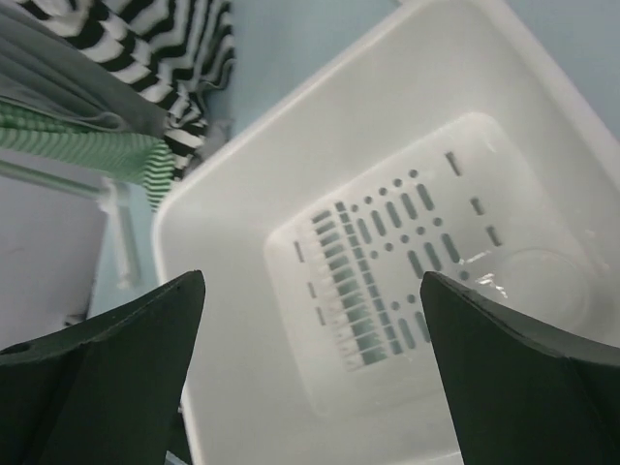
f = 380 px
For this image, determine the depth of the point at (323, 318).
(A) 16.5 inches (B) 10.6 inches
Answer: (A)
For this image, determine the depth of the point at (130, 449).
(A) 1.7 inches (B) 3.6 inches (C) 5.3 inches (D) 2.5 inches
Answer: (B)
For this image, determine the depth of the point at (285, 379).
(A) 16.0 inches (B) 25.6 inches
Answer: (A)
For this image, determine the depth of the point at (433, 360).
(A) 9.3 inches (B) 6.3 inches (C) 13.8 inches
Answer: (C)
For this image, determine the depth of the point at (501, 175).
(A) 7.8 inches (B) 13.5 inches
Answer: (B)
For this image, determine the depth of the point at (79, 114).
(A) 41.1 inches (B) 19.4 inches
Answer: (B)
